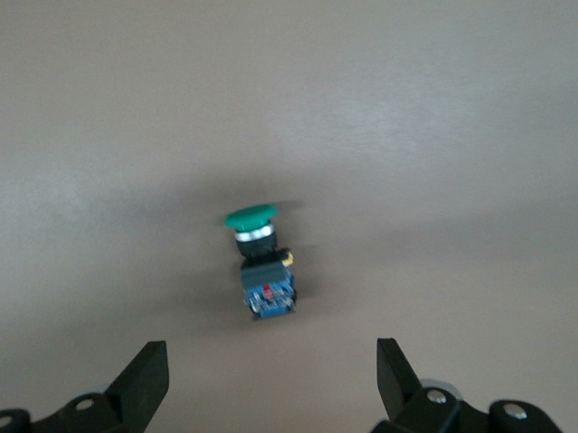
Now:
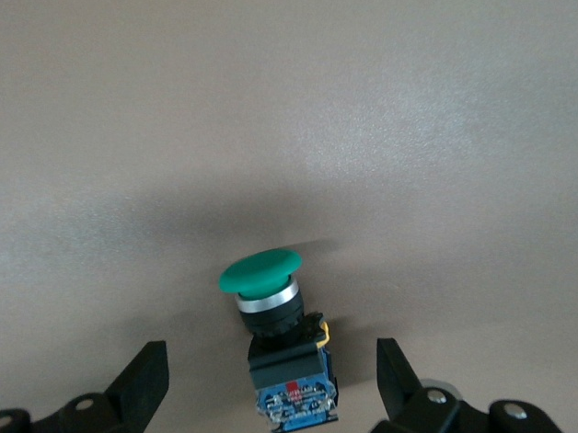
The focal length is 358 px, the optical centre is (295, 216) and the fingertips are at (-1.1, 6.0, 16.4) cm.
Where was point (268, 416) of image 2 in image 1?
[251, 308]
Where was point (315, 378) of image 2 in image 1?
[281, 284]
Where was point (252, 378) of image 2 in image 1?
[242, 281]
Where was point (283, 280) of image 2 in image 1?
[264, 222]
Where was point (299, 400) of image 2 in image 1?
[271, 298]
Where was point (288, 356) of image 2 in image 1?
[265, 269]
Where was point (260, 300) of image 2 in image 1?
[249, 233]
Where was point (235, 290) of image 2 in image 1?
[234, 226]
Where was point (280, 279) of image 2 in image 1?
[262, 220]
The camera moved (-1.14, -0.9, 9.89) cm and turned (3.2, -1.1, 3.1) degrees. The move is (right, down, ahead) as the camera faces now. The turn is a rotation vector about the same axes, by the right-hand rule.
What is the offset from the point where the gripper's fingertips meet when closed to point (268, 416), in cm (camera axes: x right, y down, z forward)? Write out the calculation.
Same point in image 1: (251, 308)
Lens distortion: small
Without the rotation = (251, 308) rotated by (-3.2, 1.1, -3.1) degrees = (263, 332)
Parallax in y = 332 - 416 = -84 px
Pixels from centre = 332 - 216 = 116 px
Depth = (focal length * move down - pixels from centre * move ahead) / parallax = (358 * (-0.9) - 116 * 9.89) / (-84) = (-322.2 - 1147.24) / (-84) = -1469.44 / (-84) = 17.5 cm
Right of the camera = (x - centre x) * depth / focal length = (268 - 295) * 17.5 / 358 = -1.3 cm
Down from the camera = (y - centre y) * depth / focal length = (416 - 216) * 17.5 / 358 = 9.8 cm
Offset = (right, down, depth) - fingertips = (-1.3, 9.8, 17.5) - (-1.1, 6.0, 16.4) = (-0.2, 3.8, 1.1) cm
Is that point where the fingertips would close? no
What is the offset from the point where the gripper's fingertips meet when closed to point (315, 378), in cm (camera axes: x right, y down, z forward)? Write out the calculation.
Same point in image 1: (281, 284)
Lens distortion: small
Without the rotation = (281, 284) rotated by (-3.2, 1.1, -3.1) degrees = (292, 305)
Parallax in y = 305 - 378 = -73 px
Pixels from centre = 305 - 216 = 89 px
Depth = (focal length * move down - pixels from centre * move ahead) / parallax = (358 * (-0.9) - 89 * 9.89) / (-73) = (-322.2 - 880.21) / (-73) = -1202.41 / (-73) = 16.5 cm
Right of the camera = (x - centre x) * depth / focal length = (315 - 295) * 16.5 / 358 = 0.9 cm
Down from the camera = (y - centre y) * depth / focal length = (378 - 216) * 16.5 / 358 = 7.5 cm
Offset = (right, down, depth) - fingertips = (0.9, 7.5, 16.5) - (-1.1, 6.0, 16.4) = (2.0, 1.5, 0.1) cm
Is that point where the fingertips would close? maybe
